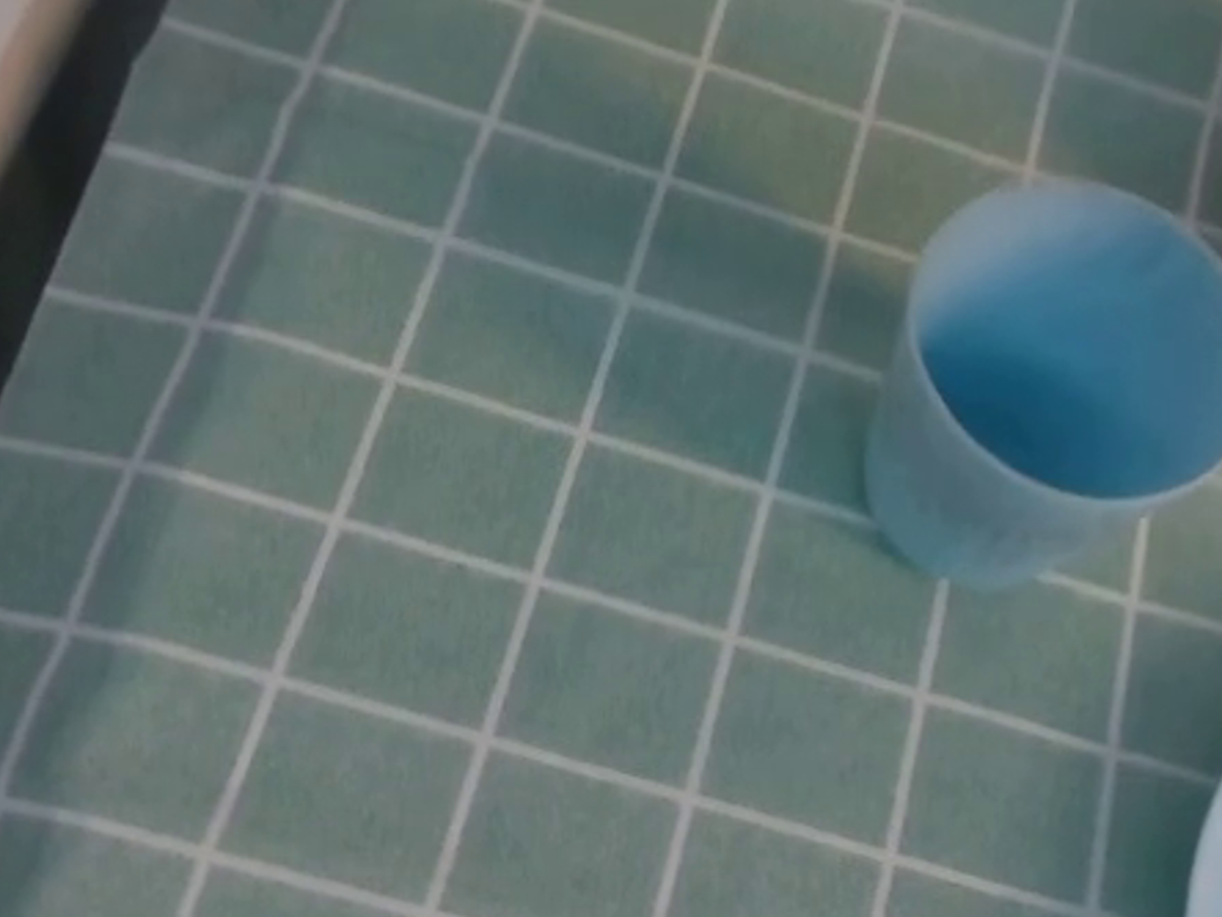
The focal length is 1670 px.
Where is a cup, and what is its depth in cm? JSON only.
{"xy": [1074, 370], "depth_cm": 43.5}
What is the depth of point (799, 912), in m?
0.40
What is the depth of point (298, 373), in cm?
43.8
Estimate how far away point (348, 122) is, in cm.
47.4
